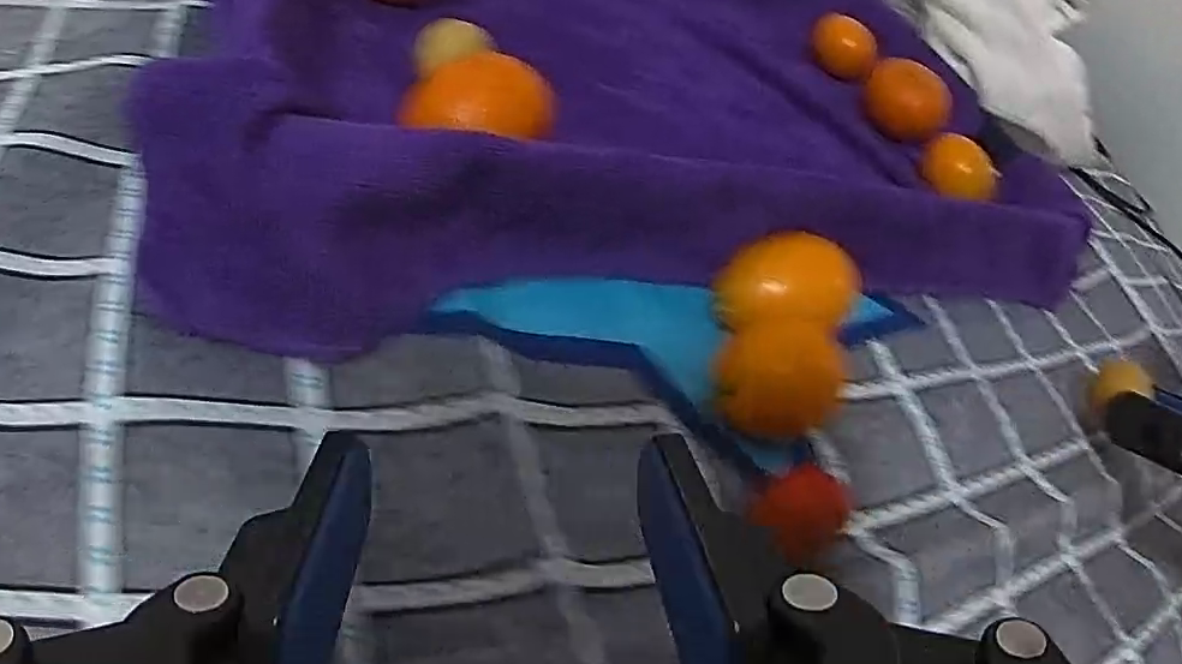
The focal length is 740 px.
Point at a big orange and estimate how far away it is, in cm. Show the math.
Position in the image: (491, 94)
Edge pixels: (415, 85), (553, 99)
Apparent span = √((553 − 415)² + (99 − 85)²) = 139 px
Actual span ≈ 3.4 cm
Depth = focal length × actual span ÷ apparent span = 740 × 3.4 ÷ 139 = 18.1 cm
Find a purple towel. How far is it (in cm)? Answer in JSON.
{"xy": [305, 225], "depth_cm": 14.2}
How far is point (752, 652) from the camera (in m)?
0.069
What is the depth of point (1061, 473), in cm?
19.1
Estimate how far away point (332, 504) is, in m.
0.095
